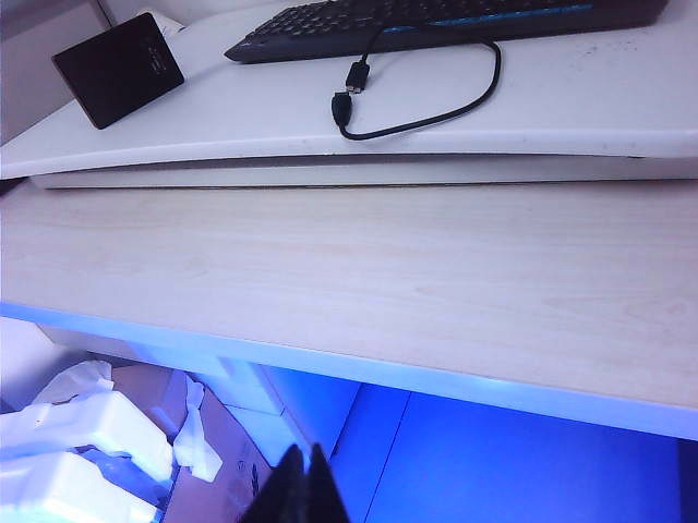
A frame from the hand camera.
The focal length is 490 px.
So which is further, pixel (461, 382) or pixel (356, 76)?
pixel (356, 76)
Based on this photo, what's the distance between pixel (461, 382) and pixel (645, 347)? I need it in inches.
3.5
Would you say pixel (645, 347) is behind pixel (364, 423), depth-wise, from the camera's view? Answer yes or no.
no
